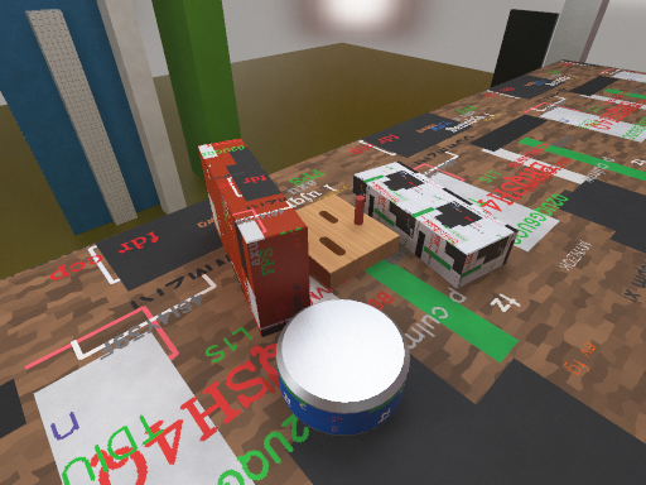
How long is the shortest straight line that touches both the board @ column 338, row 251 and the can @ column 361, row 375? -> about 0.041 m
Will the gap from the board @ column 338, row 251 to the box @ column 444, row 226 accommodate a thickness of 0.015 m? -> nope
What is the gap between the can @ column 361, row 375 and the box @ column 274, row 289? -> about 0.011 m
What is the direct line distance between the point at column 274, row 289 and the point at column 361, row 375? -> about 0.083 m
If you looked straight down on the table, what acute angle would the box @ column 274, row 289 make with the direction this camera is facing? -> about 25 degrees
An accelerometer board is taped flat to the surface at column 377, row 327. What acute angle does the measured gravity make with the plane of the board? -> about 90 degrees
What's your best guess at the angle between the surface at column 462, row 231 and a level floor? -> about 0 degrees
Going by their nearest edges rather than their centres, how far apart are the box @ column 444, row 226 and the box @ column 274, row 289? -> about 0.112 m
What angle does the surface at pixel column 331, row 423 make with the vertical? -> about 0 degrees
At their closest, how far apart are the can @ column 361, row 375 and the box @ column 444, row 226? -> about 0.090 m
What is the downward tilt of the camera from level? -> about 38 degrees
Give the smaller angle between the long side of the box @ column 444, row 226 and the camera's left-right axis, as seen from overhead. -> about 59 degrees
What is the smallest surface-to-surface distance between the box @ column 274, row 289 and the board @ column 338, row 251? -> about 0.007 m
